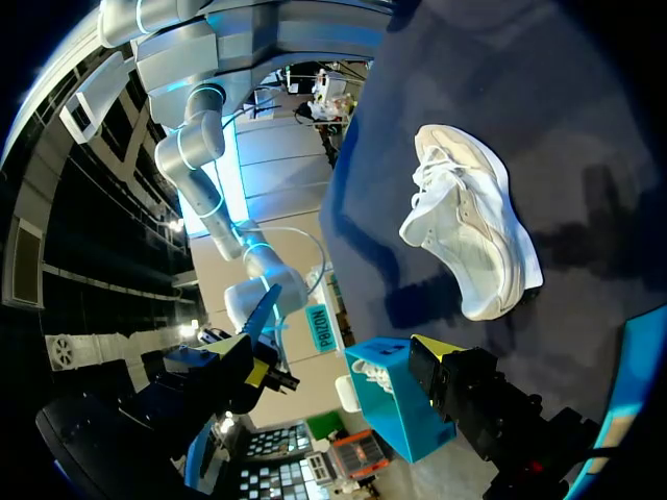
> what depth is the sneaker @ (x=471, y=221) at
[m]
0.19 meters
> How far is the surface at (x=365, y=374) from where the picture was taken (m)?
0.71 meters
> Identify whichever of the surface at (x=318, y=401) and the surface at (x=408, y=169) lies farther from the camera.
the surface at (x=318, y=401)
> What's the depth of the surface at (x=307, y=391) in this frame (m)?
2.25 meters
